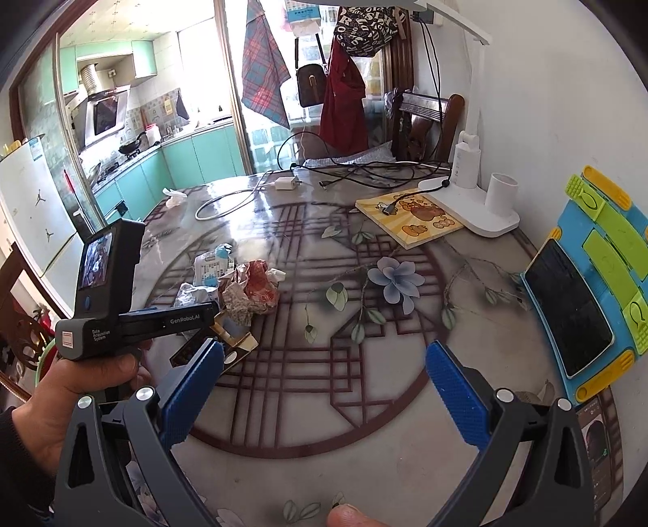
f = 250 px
Prompt: depth check: the spot at (180, 451) beyond the spot at (136, 181)? True or false?
Response: false

Prompt: How far away does the spot at (326, 94) sit from the point where this was shot? Tell me briefly.
Response: 79.8 cm, roughly.

Prompt: Let me check the distance from the spot at (432, 177) to the spot at (180, 451). Tell me briefly.
Response: Approximately 66.6 cm.

Prompt: Camera-to-spot at (252, 242) range? Tell me briefly.
Response: About 39.7 cm.

Prompt: Hey, which is nearer the camera, the spot at (253, 136) or the spot at (446, 431)? Tell me briefly.
Response: Looks like the spot at (446, 431).

Prompt: Judging from the image, how far is the spot at (252, 242) from the spot at (253, 136)? Tell me briefly.
Response: Just about 87.0 cm.

